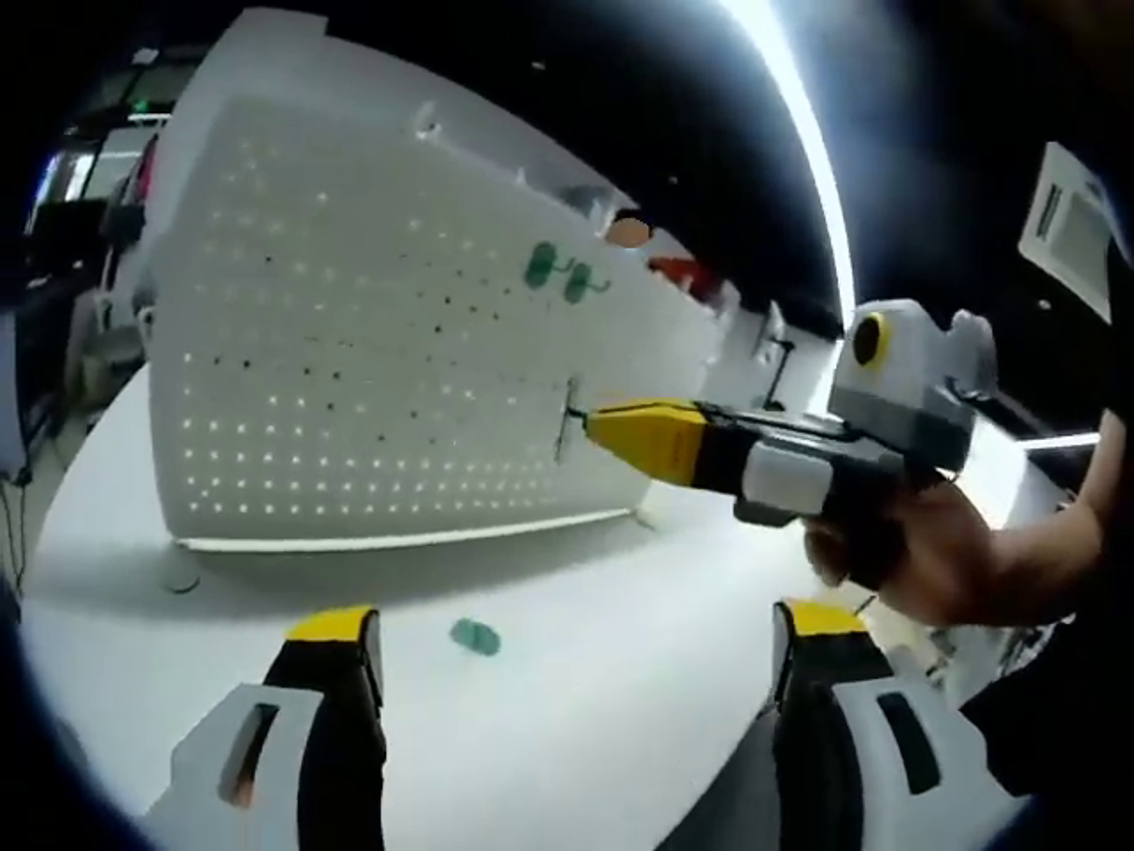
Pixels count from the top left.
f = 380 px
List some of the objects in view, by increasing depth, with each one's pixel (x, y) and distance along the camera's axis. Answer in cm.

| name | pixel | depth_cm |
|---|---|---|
| white pegboard | [362, 330] | 25.1 |
| green plastic hook | [541, 266] | 33.0 |
| green plastic hook | [578, 282] | 36.8 |
| red object | [688, 275] | 382.8 |

